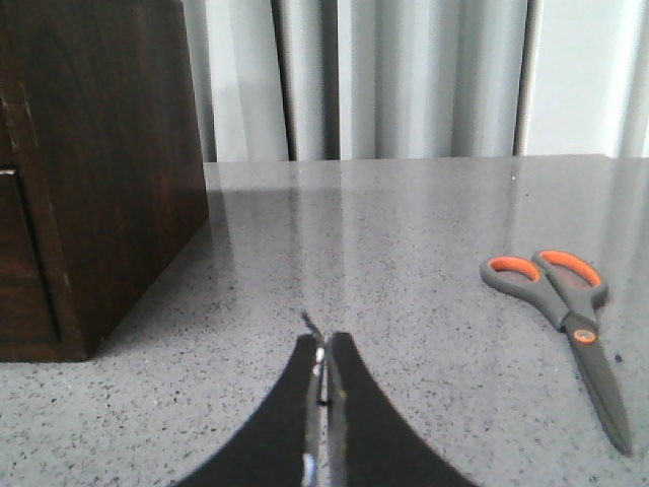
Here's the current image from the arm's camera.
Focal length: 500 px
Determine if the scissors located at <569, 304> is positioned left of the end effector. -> No
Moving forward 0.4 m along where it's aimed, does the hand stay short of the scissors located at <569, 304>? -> No
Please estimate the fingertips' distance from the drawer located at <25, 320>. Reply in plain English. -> Around 0.226 m to the drawer located at <25, 320>.
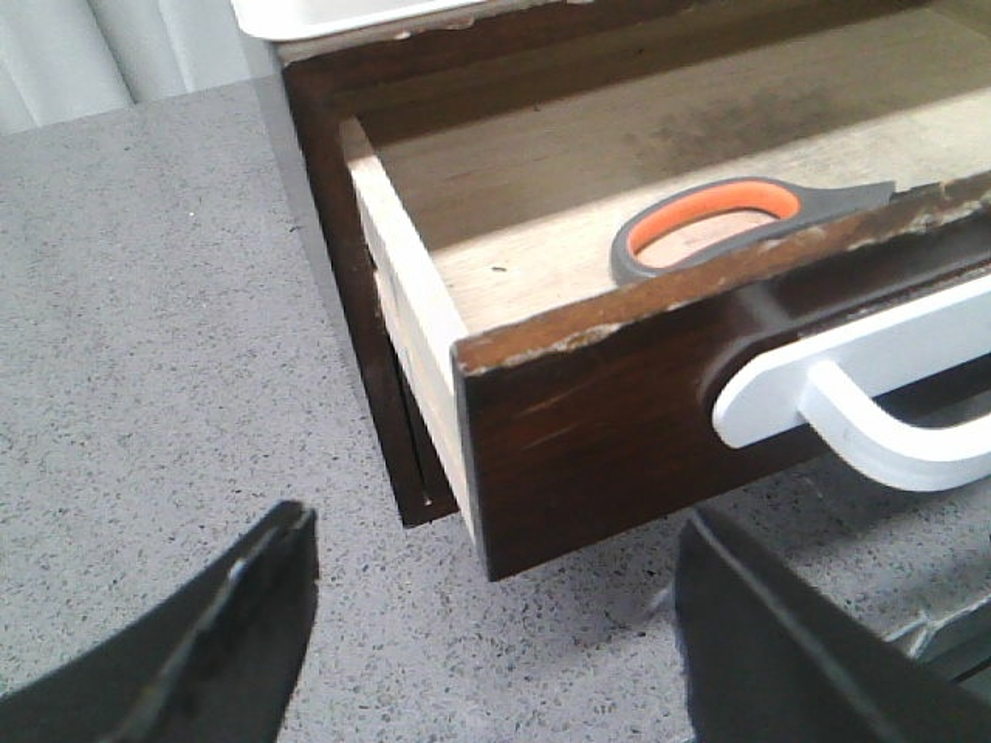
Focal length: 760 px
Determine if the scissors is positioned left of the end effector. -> No
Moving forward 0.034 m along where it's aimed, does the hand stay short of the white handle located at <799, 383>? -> Yes
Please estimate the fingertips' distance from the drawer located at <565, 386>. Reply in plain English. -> Around 0.040 m to the drawer.
